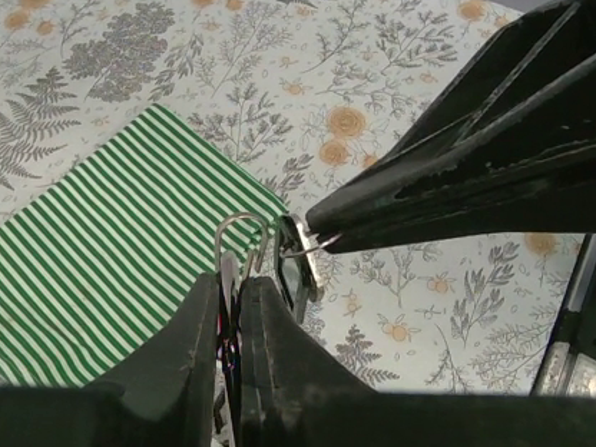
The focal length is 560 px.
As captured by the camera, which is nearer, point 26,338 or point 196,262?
point 26,338

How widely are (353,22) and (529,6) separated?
0.756 feet

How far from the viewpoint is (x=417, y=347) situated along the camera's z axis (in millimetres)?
466

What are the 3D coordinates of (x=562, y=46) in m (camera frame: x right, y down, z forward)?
(0.060, -0.040, 0.132)

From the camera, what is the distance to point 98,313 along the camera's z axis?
1.466ft

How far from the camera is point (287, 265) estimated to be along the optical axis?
6.01 inches

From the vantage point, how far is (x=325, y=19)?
640mm

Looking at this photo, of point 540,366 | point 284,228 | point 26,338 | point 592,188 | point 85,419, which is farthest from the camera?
point 540,366

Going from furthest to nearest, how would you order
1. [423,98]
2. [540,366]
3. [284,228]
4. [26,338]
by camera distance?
1. [423,98]
2. [540,366]
3. [26,338]
4. [284,228]

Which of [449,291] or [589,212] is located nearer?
[589,212]

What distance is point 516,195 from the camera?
11.5 cm

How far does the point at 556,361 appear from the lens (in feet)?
1.536

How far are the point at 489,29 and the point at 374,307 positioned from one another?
0.365m

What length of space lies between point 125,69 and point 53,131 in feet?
0.344

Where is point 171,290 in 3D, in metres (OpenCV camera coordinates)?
(-0.107, 0.056, 0.459)

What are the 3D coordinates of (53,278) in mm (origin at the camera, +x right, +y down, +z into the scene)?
(-211, 48, 462)

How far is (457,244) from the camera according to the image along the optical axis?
513 mm

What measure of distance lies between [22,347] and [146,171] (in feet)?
0.636

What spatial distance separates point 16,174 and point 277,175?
255 millimetres

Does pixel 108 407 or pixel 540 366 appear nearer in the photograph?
pixel 108 407

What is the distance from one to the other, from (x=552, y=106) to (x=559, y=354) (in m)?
0.421

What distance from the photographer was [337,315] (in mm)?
474

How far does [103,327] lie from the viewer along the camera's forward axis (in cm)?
44.3
